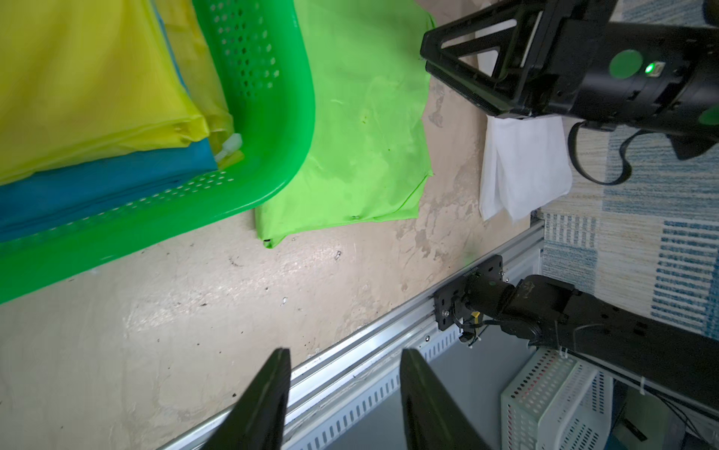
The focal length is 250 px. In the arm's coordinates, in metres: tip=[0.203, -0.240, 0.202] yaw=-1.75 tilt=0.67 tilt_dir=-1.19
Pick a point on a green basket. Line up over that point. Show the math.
Green basket: pixel (253, 36)
Going straight down, the gripper lands at: (247, 252)
Error right in the image ~ -0.001 m
Error up in the image ~ 0.156 m
Image right, in the arm's axes = (cos(yaw), sin(yaw)) = (cos(-1.75), sin(-1.75)) = (-0.178, -0.984)
Image up, in the arm's axes = (-sin(yaw), cos(yaw)) = (0.984, -0.178)
Move = error right * image right + error up * image up = -0.001 * (-0.178, -0.984) + 0.156 * (0.984, -0.178) = (0.154, -0.027) m
Target = tip + move = (0.203, -0.240) + (0.154, -0.027) = (0.357, -0.267) m
Length of the move = sqrt(0.154**2 + (-0.027)**2) = 0.156 m
Already lined up (within 0.02 m)? 0.156 >= 0.02, so no
